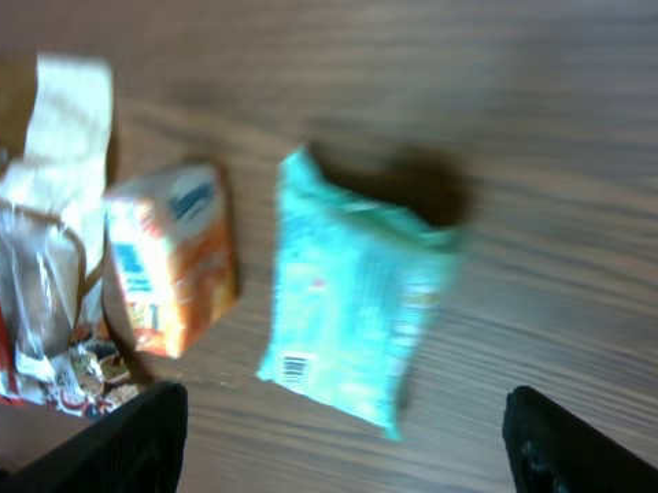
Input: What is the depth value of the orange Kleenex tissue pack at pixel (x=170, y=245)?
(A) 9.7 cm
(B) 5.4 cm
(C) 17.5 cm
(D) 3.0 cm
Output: C
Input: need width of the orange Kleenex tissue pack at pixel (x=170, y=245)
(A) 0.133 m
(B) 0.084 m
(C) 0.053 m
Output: C
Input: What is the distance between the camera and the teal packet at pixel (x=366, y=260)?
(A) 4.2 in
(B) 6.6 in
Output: B
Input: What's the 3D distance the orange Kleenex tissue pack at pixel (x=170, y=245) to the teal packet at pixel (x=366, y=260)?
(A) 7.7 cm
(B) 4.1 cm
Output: A
